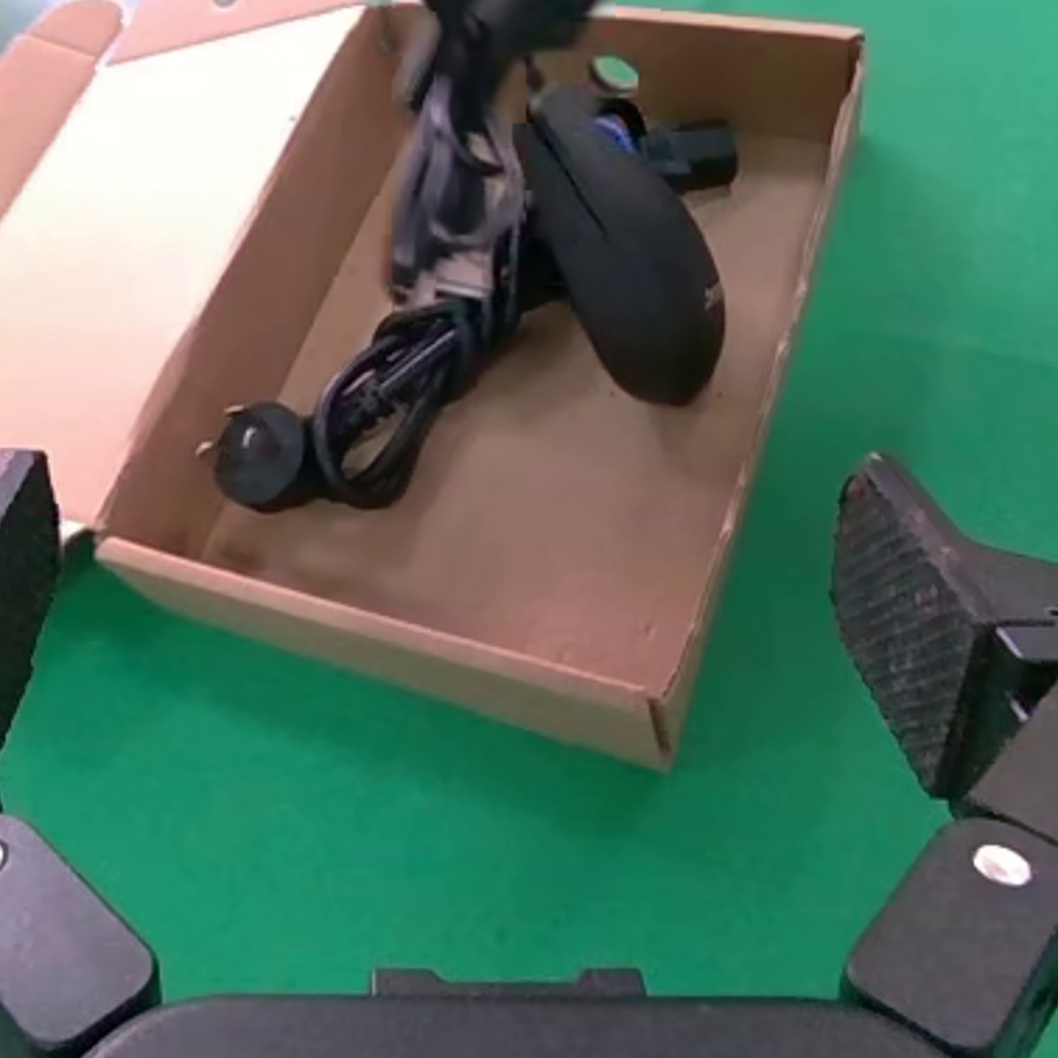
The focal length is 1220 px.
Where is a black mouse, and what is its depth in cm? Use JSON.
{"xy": [625, 247], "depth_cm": 35.0}
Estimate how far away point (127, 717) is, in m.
0.398
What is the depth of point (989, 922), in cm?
7.8
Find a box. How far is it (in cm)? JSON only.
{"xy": [387, 628], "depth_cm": 34.0}
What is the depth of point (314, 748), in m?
0.375
